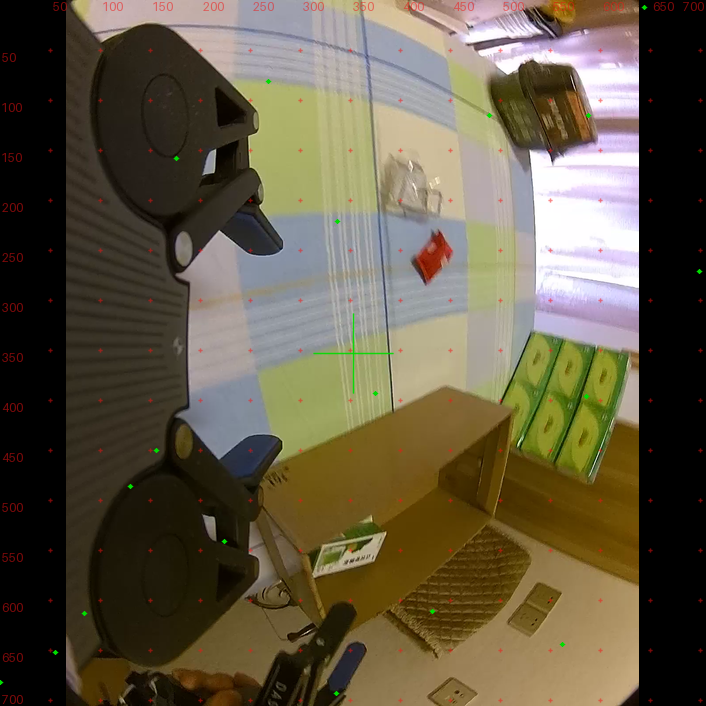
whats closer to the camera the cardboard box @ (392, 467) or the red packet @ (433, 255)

the cardboard box

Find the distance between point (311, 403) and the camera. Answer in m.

approximately 0.355 m

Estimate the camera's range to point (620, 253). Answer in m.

approximately 1.023 m

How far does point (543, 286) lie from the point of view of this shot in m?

approximately 1.384 m

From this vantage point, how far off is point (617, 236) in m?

approximately 1.015 m

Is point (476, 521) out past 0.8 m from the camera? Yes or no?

no

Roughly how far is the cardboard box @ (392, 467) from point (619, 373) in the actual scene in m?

approximately 0.517 m

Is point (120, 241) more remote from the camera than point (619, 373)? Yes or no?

no

